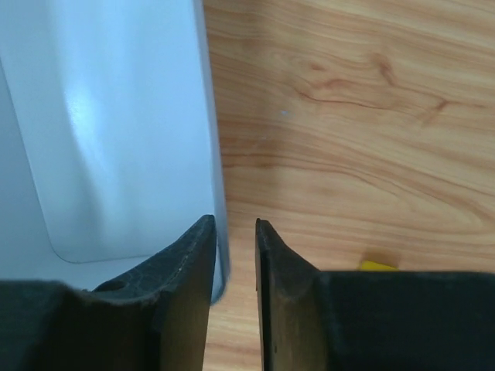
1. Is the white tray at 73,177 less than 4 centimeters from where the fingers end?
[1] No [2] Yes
[1]
